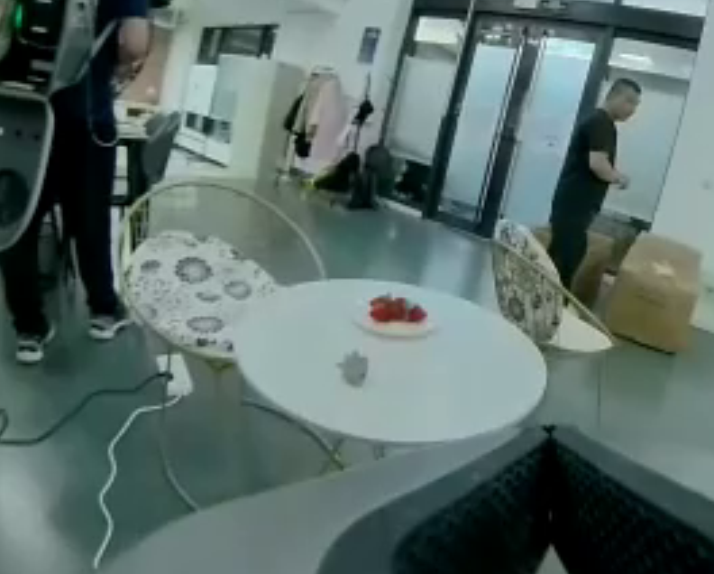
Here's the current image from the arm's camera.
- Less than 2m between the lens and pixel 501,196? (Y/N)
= N
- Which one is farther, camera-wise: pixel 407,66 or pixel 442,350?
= pixel 407,66
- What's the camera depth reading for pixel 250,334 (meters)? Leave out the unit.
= 0.64
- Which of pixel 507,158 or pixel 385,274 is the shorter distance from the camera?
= pixel 385,274
